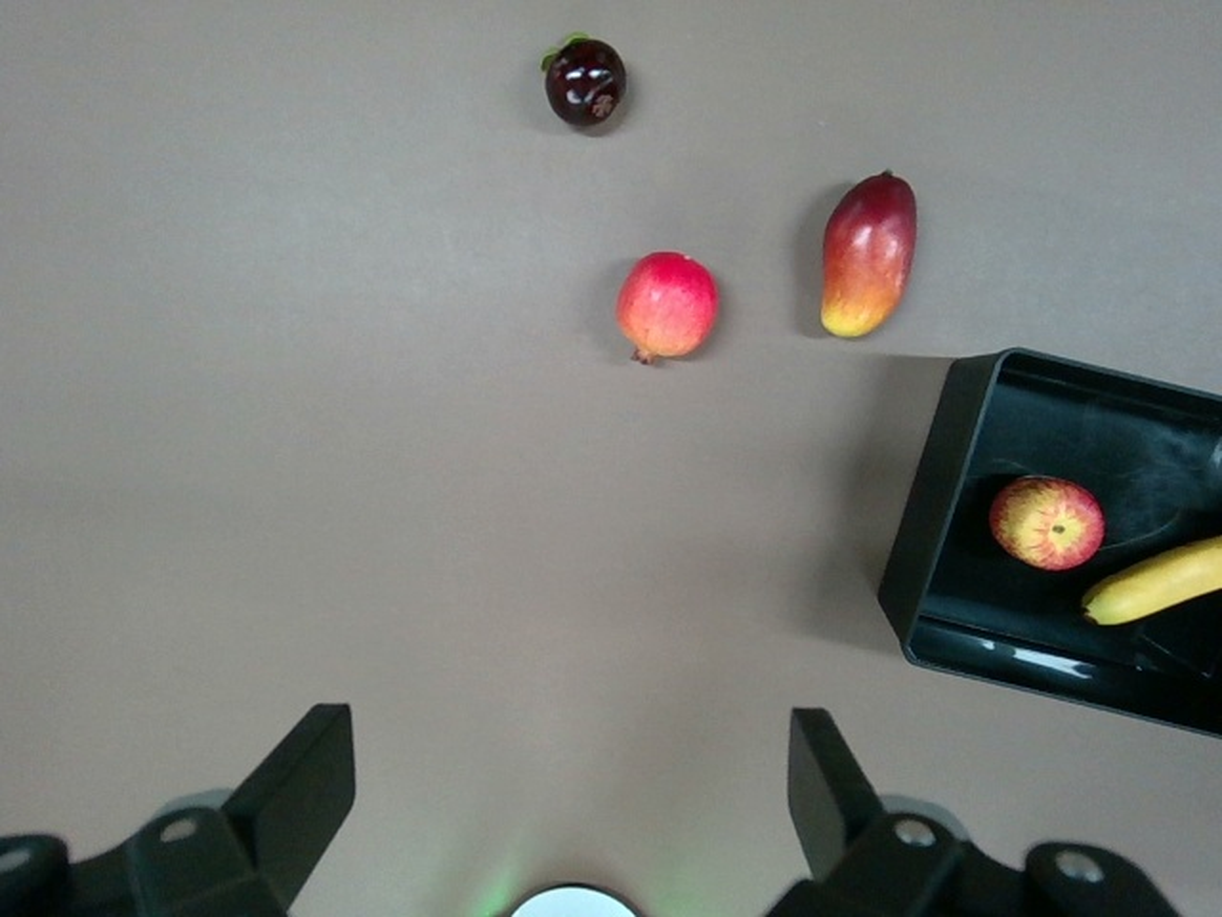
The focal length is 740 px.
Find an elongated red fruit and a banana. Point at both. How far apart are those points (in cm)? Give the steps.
Elongated red fruit: at (871, 224), depth ≈ 54.0 cm
Banana: at (1186, 572), depth ≈ 58.3 cm
Difference across the image ≈ 37.3 cm
Depth difference = 58.3 - 54.0 = 4.3 cm
Distance = √(difference across the image² + depth difference²) = √(37.3² + 4.3²) = 37.5 cm
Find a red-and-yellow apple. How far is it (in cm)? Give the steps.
Pixel: (1045, 520)
Edges: (1038, 566), (1055, 478)
Size in pixels = √((1055 - 1038)² + (566 - 478)²) = 90 px
Real size ≈ 7.0 cm
Distance = focal length · real size / size in pixels = 740 · 7.0 / 90 = 57.6 cm
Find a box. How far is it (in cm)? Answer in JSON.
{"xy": [974, 612], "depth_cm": 64.8}
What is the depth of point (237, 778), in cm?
71.4
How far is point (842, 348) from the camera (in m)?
0.61
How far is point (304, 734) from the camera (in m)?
0.13
